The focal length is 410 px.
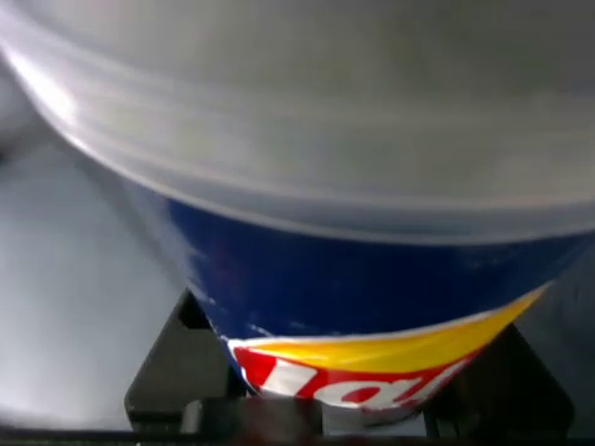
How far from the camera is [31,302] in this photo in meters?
0.277

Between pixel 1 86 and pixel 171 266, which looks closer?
pixel 171 266

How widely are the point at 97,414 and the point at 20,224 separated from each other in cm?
17.2

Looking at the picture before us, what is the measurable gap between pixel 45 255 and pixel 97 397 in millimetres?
121

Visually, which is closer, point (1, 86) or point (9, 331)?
point (9, 331)

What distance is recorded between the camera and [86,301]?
27.6 cm

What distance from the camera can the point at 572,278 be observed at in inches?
8.55

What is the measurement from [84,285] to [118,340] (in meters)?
0.052

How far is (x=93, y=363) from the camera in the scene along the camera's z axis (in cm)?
25.1

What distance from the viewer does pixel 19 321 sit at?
0.885 feet

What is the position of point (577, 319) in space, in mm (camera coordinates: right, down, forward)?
(154, 53, 225)

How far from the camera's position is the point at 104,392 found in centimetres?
24.1

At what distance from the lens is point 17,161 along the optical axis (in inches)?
14.11

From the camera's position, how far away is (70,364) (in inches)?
9.90

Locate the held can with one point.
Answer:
(393, 309)

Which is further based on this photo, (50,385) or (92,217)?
(92,217)

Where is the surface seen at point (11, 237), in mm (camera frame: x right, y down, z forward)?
(-222, 11, 310)
